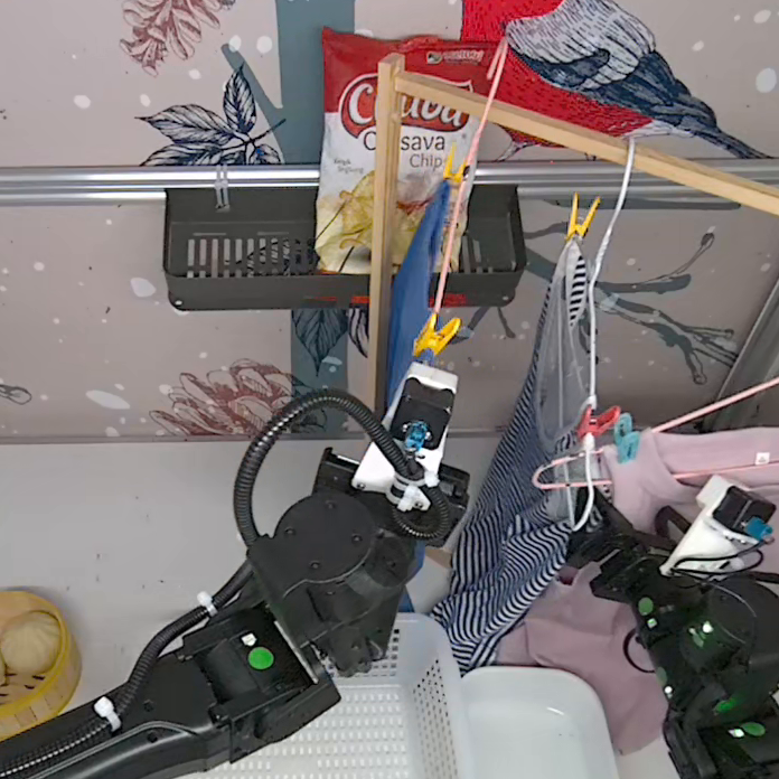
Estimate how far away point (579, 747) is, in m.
0.921
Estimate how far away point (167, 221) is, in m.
0.914
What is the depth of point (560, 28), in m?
0.856
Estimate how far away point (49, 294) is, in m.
1.096
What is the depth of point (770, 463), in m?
0.704
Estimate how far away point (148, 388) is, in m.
1.232
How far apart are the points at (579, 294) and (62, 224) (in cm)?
63.1
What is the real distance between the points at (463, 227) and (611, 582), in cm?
42.8
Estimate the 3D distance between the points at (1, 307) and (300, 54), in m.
0.505
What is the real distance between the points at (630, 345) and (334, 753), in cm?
74.2
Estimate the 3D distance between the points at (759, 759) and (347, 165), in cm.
67.7
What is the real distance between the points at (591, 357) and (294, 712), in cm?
39.1
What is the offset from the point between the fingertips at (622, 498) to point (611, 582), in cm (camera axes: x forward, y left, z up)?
-7.2, 3.9, -7.3
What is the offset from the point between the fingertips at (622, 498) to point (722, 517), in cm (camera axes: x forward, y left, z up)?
-11.6, -3.3, -1.6
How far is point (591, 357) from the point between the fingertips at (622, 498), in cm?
17.0
